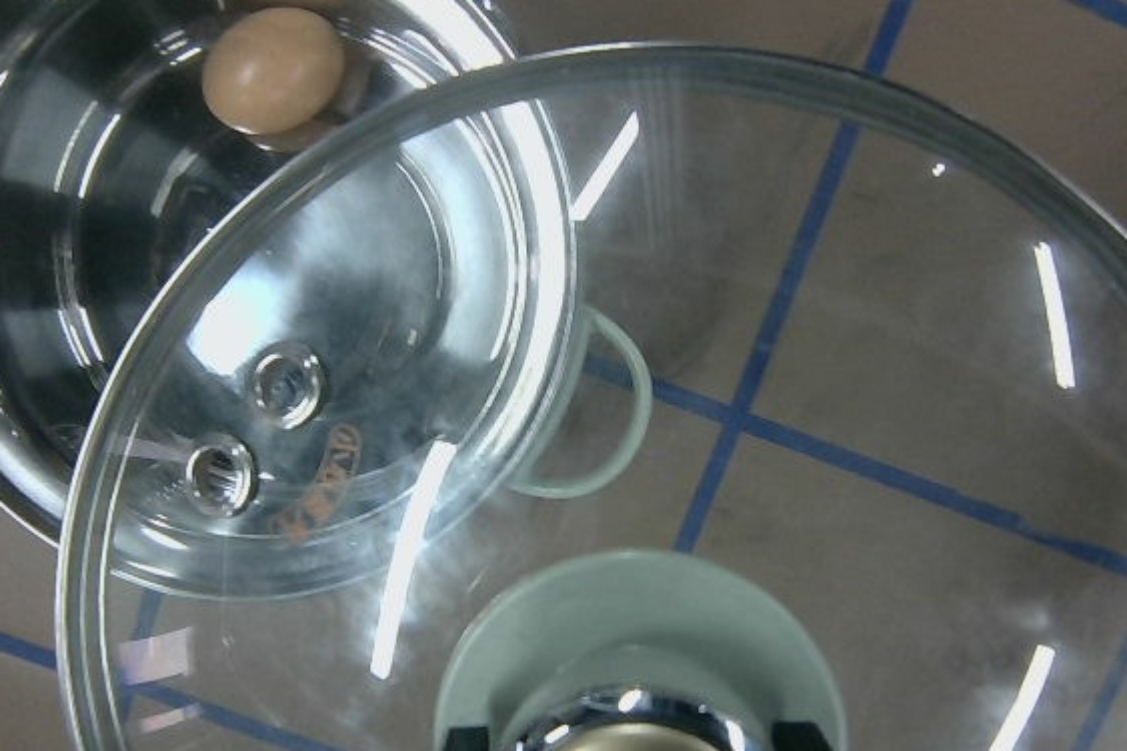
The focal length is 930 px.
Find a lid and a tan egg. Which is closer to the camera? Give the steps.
Lid: at (917, 363), depth: about 44.9 cm
Tan egg: at (277, 69), depth: about 35.5 cm
Depths: 35.5 < 44.9
Closer: tan egg
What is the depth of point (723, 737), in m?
0.132
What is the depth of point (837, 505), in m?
0.462
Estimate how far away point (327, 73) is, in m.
0.363
